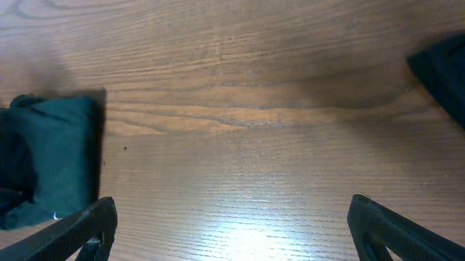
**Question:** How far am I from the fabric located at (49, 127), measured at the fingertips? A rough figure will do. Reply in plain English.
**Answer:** The fabric located at (49, 127) is 34 cm away.

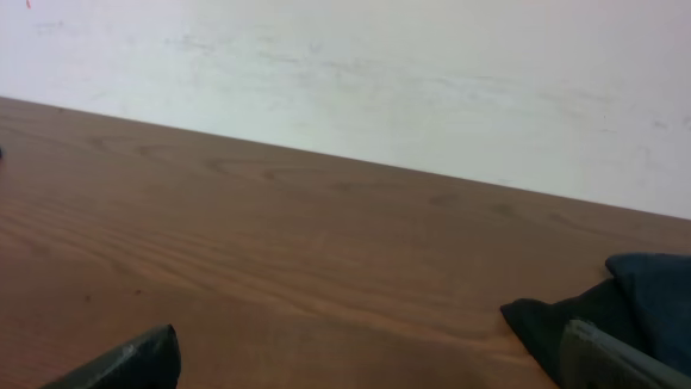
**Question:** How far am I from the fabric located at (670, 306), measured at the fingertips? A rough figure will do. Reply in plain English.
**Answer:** The fabric located at (670, 306) is 38 cm away.

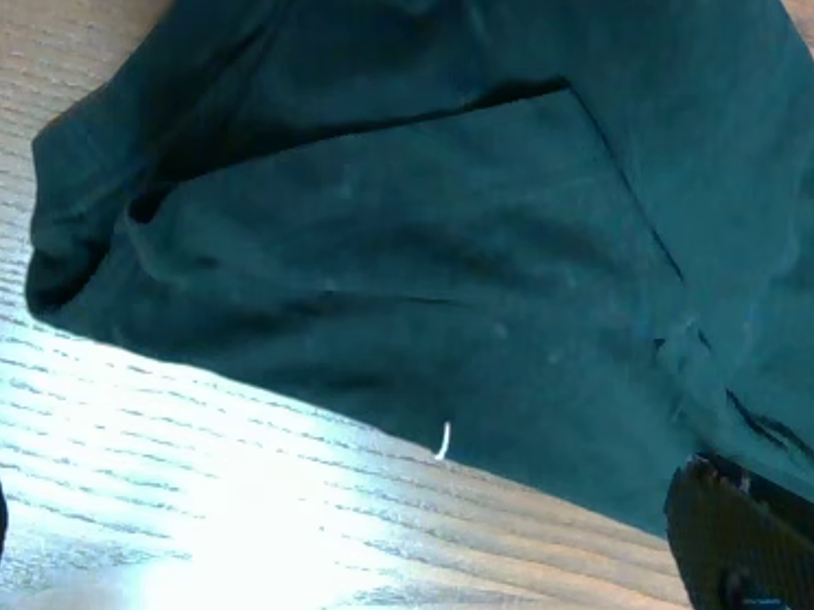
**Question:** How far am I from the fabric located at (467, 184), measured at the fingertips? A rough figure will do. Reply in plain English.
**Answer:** The fabric located at (467, 184) is 13 cm away.

